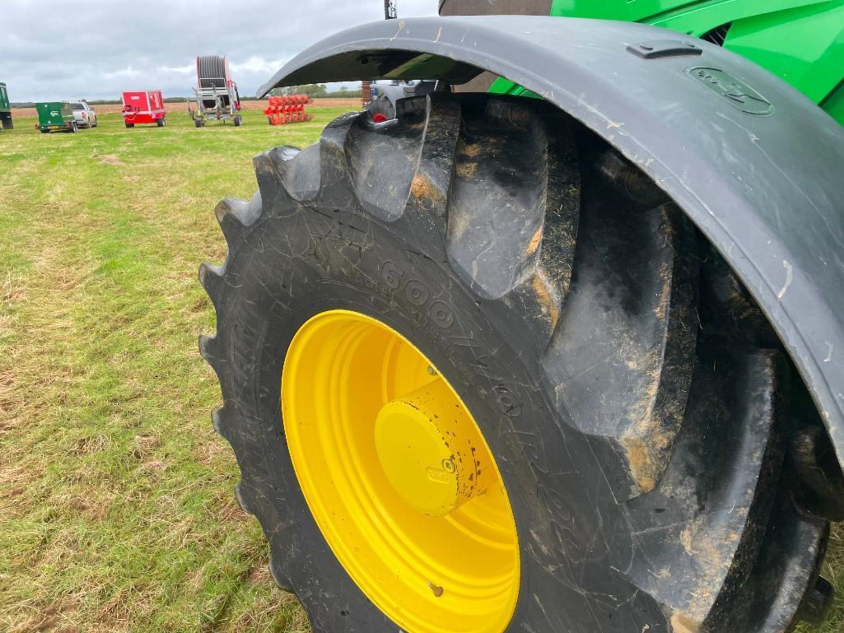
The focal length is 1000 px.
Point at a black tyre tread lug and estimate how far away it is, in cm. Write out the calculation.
Pixel: (627, 333)
Edge pixels: (602, 158), (624, 498)
Size in pixels = sqrt((624 - 602)^2 + (498 - 158)^2) = 341 px
Actual size: about 42.0 cm
Depth = focal length * actual size / size in pixels = 1000 * 42.0 / 341 = 123.2 cm
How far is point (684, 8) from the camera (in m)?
1.720
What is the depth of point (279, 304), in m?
1.770
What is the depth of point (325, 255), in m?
1.589
